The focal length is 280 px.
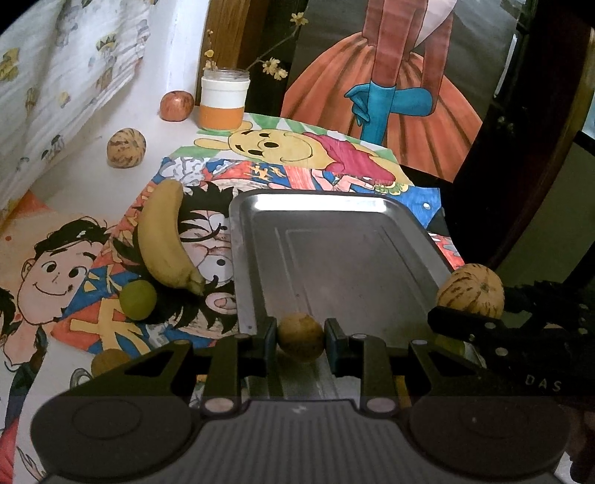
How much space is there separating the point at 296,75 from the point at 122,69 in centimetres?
49.1

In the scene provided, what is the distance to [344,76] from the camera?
61.2 centimetres

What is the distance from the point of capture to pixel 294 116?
2.309 ft

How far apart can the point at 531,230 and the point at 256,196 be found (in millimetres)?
784

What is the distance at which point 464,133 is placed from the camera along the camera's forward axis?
2.239 ft

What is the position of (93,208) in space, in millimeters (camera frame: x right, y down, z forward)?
(-210, -49, 221)

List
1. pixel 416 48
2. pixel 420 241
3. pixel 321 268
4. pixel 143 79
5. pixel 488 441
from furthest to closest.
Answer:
pixel 416 48
pixel 143 79
pixel 420 241
pixel 321 268
pixel 488 441

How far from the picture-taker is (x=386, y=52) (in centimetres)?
55.3

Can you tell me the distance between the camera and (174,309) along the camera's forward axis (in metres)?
0.17

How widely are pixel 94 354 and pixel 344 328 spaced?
171 millimetres

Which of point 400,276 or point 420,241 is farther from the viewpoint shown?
point 420,241

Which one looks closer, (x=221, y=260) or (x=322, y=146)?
(x=221, y=260)

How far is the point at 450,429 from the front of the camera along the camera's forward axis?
4.4 centimetres

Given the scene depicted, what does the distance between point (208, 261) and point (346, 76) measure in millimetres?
658

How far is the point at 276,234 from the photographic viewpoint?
0.823 ft

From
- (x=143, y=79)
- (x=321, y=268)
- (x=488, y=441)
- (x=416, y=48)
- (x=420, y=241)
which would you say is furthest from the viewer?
(x=416, y=48)

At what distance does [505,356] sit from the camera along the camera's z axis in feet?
0.33

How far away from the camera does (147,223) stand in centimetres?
18.1

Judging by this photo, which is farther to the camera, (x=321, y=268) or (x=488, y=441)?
(x=321, y=268)

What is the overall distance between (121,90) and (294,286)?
39.9 cm

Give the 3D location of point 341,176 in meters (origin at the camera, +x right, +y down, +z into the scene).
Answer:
(0.053, -0.100, 0.334)

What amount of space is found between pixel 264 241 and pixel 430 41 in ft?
2.40

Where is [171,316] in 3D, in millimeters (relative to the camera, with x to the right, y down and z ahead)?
(-85, 40, 166)
